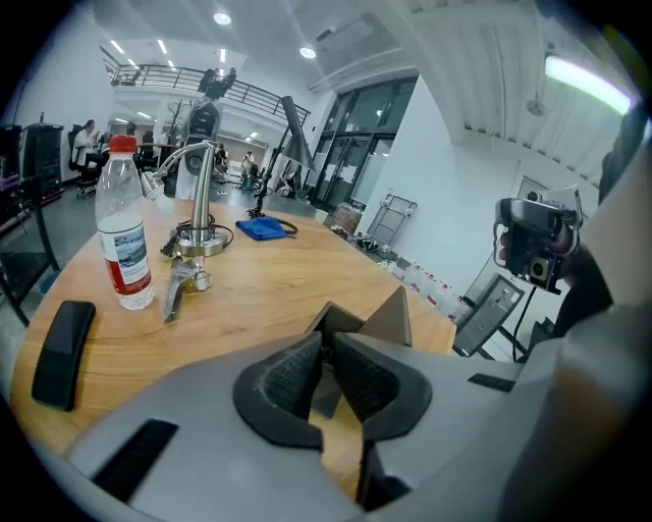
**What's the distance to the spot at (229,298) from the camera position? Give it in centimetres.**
23.8cm

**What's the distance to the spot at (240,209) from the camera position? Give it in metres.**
0.675m

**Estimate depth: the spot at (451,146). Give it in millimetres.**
1782mm

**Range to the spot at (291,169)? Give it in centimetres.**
499.1cm

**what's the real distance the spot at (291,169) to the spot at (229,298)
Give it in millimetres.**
5872mm

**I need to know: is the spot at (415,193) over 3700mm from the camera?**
no

